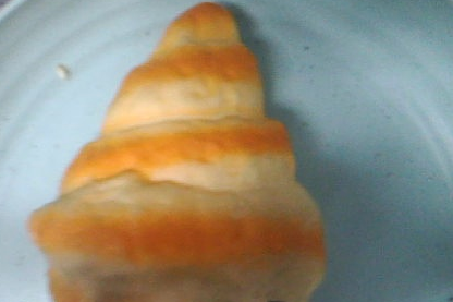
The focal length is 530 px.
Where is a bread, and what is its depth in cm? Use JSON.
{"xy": [182, 225], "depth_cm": 13.0}
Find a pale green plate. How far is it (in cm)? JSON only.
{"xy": [380, 67], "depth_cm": 16.9}
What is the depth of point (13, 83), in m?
0.168
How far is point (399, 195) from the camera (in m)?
0.174
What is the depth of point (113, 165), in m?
0.142
